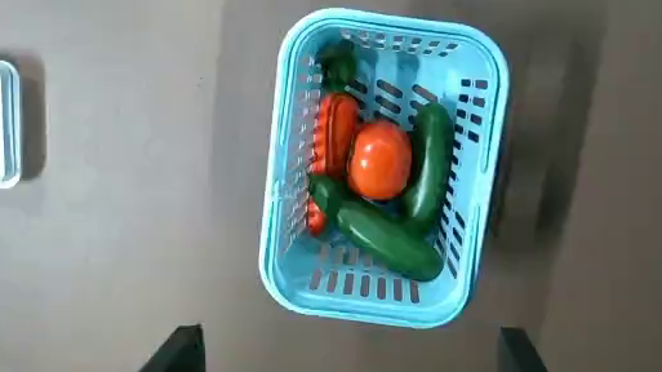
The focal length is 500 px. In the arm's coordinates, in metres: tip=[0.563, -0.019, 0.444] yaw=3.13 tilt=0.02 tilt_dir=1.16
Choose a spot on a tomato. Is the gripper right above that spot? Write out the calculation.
Tomato: pixel (381, 162)
Where the gripper would land: (378, 162)
Error right in the picture ≈ 0.003 m
Error up in the picture ≈ 0.000 m
Picture right, in the arm's axes = (cos(yaw), sin(yaw)) = (cos(3.13), sin(3.13)) = (-1.000, 0.012)
Picture up, in the arm's axes = (-sin(yaw), cos(yaw)) = (-0.012, -1.000)
Move = error right · picture right + error up · picture up = 0.003 · (-1.000, 0.012) + 0.000 · (-0.012, -1.000) = (-0.003, 0.000) m
Target = tip + move = (0.563, -0.019) + (-0.003, 0.000) = (0.560, -0.019) m
Distance to move = √((-0.003)² + 0.000²) = 0.003 m
Lined up (within 0.02 m)? 0.003 < 0.02, so yes
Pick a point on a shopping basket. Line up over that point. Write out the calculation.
Shopping basket: pixel (383, 304)
Where the gripper would land: (378, 162)
Error right in the picture ≈ 0.004 m
Error up in the picture ≈ -0.126 m
Picture right, in the arm's axes = (cos(yaw), sin(yaw)) = (cos(3.13), sin(3.13)) = (-1.000, 0.012)
Picture up, in the arm's axes = (-sin(yaw), cos(yaw)) = (-0.012, -1.000)
Move = error right · picture right + error up · picture up = 0.004 · (-1.000, 0.012) + (-0.126) · (-0.012, -1.000) = (-0.002, 0.126) m
Target = tip + move = (0.563, -0.019) + (-0.002, 0.126) = (0.561, 0.107) m
Distance to move = √((-0.002)² + 0.126²) = 0.126 m
Already lined up (within 0.02 m)? 0.126 ≥ 0.02, so no
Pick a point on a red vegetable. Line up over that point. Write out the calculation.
Red vegetable: pixel (332, 137)
Where the gripper would land: (378, 162)
Error right in the picture ≈ -0.050 m
Error up in the picture ≈ 0.022 m
Picture right, in the arm's axes = (cos(yaw), sin(yaw)) = (cos(3.13), sin(3.13)) = (-1.000, 0.012)
Picture up, in the arm's axes = (-sin(yaw), cos(yaw)) = (-0.012, -1.000)
Move = error right · picture right + error up · picture up = -0.050 · (-1.000, 0.012) + 0.022 · (-0.012, -1.000) = (0.050, -0.023) m
Target = tip + move = (0.563, -0.019) + (0.050, -0.023) = (0.613, -0.042) m
Distance to move = √(0.050² + (-0.023)²) = 0.055 m
Already lined up (within 0.02 m)? 0.055 ≥ 0.02, so no
